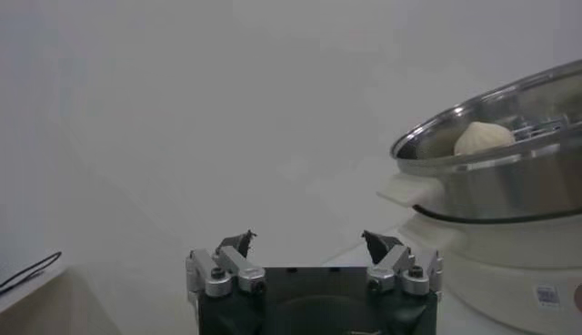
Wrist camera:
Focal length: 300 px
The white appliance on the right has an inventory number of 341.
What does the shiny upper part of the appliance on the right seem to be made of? Shiny metal, probably stainless steel
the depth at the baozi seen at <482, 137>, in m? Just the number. 0.401
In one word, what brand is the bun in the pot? Unknown
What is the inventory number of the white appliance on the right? It is 341
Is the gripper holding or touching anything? No, the gripper's jaws are open and not holding anything.
